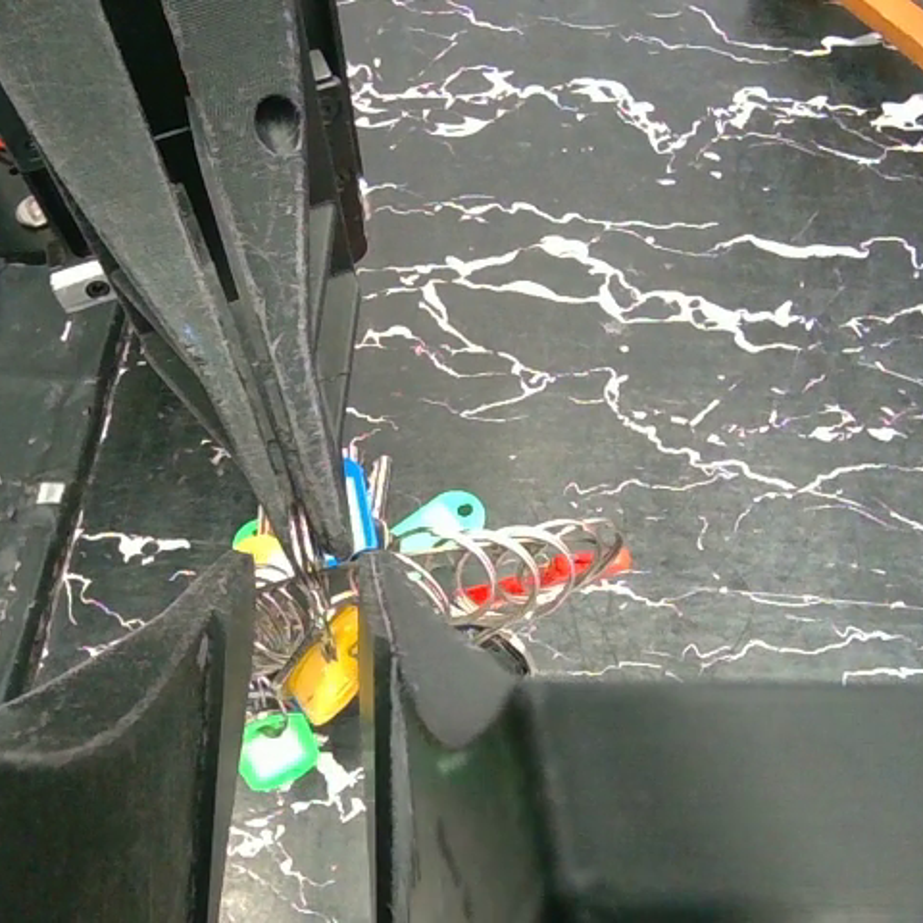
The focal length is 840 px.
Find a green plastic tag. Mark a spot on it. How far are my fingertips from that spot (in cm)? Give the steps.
Where the fingertips would meet: pixel (301, 569), depth: about 14.9 cm
Green plastic tag: pixel (279, 739), depth: about 27.1 cm
Forward = object depth - fingertip depth = 27.1 - 14.9 = 12.2 cm
Right of the fingertips: about -1.4 cm
Down from the fingertips: about 7.0 cm
Total distance = sqrt(forward^2 + right^2 + down^2) = sqrt(12.2^2 + (-1.4)^2 + 7.0^2) = 14.1 cm
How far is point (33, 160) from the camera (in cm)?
16.2
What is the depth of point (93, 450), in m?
0.34
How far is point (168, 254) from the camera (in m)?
0.15
